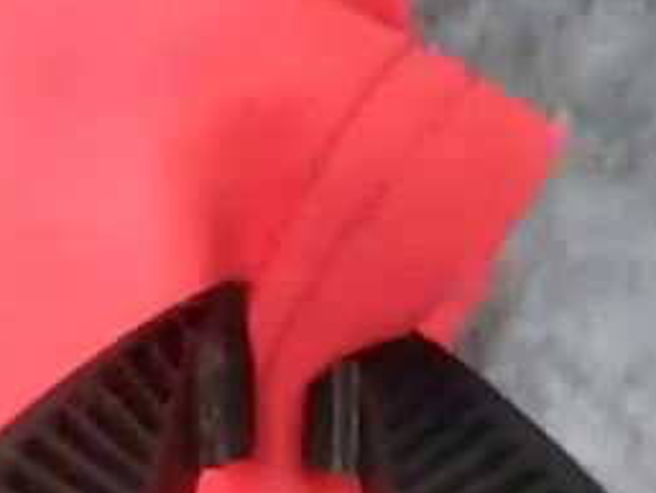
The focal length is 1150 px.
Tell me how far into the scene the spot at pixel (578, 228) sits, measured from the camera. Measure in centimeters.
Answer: 14.9 cm
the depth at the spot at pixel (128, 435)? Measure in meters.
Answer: 0.112 m
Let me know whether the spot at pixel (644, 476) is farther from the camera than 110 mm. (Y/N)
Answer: Y
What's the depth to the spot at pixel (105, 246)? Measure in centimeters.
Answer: 13.7 cm
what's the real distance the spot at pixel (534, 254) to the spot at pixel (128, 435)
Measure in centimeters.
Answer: 6.2 cm
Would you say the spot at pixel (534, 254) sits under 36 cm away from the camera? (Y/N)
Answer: Y
